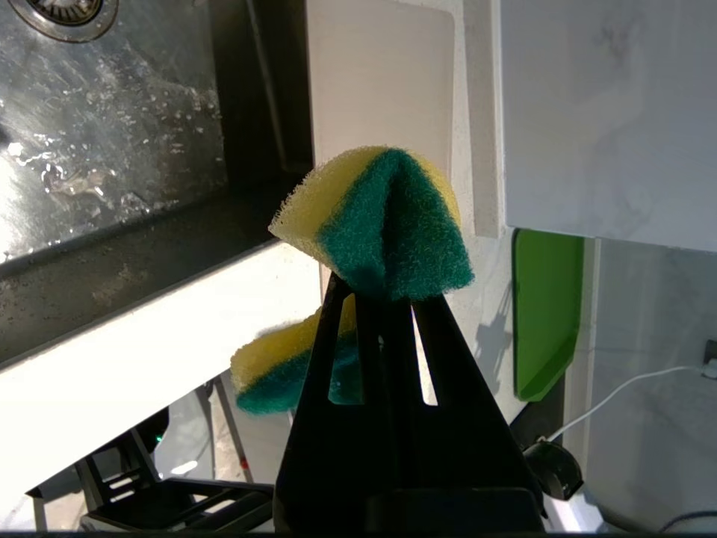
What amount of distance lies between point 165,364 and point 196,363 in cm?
3.1

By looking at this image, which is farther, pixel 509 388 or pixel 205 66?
pixel 509 388

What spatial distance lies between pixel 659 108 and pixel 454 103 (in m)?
0.230

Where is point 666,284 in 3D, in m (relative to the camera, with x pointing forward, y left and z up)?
(1.027, -0.632, -0.032)

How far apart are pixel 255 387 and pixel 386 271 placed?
53 mm

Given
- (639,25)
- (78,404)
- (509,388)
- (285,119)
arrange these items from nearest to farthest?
(78,404) → (639,25) → (285,119) → (509,388)

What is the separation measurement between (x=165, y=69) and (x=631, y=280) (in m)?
0.991

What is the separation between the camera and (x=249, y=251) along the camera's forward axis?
0.486 metres

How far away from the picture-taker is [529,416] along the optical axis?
1065mm

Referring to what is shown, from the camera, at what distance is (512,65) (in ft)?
2.093

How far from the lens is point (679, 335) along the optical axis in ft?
3.424

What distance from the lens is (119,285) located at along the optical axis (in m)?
0.444

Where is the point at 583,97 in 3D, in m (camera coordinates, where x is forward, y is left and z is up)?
(0.596, -0.268, 0.204)

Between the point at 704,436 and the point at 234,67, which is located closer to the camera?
the point at 234,67

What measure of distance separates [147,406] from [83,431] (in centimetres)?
5.4

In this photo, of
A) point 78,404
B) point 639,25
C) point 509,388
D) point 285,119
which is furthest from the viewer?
point 509,388

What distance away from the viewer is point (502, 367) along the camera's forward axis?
3.025 feet

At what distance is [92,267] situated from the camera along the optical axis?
1.608 feet

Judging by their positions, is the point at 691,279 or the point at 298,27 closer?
the point at 298,27

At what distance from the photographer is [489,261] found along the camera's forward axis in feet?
2.613

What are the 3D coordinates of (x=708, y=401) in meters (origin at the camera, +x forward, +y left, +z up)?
(1.046, -0.733, -0.279)

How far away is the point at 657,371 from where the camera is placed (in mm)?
1097

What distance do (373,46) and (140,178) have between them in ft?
1.036
